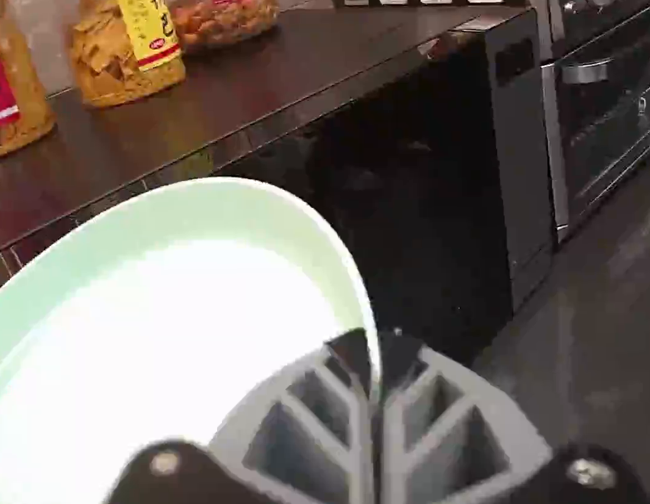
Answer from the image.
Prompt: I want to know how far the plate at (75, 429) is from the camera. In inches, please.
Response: 7.7 in.

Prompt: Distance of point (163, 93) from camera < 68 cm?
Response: Yes.

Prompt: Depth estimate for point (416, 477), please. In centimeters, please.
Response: 8.3 cm.

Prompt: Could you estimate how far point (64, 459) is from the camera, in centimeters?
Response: 19.1 cm.

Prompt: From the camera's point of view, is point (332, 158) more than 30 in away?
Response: No.

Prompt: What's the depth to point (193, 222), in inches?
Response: 8.0 in.

